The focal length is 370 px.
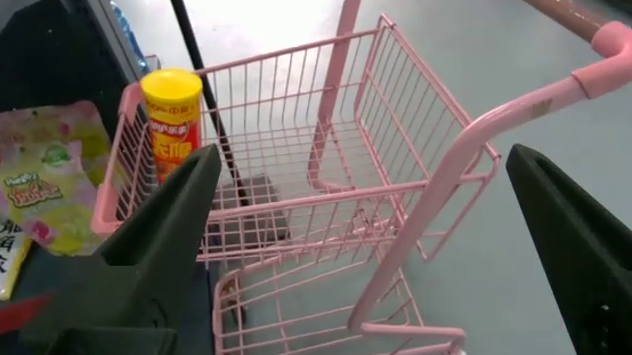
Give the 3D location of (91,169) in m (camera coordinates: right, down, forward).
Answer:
(-0.391, -0.014, 0.677)

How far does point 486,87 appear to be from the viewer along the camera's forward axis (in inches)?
69.66

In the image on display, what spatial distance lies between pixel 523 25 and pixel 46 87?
2.339m

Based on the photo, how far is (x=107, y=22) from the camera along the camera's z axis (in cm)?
66.4

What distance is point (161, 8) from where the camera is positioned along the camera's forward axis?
233.4cm

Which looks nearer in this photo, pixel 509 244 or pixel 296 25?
pixel 509 244

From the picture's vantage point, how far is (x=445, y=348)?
848 millimetres

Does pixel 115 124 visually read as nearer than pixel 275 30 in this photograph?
Yes

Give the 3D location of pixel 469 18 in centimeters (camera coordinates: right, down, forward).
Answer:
(93.1, -95.7, 220.9)

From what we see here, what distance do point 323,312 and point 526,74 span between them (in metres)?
1.574

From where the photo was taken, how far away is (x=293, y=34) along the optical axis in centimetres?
217.9

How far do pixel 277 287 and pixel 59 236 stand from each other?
579 mm

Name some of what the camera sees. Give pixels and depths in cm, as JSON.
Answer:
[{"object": "pink cart", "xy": [608, 49], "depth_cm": 34.2}]

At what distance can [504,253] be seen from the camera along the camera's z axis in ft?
3.671

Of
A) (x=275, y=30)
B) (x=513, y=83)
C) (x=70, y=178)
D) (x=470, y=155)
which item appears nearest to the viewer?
(x=470, y=155)

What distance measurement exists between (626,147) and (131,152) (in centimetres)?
174.9

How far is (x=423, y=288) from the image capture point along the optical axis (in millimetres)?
1073

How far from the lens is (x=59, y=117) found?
62.8cm
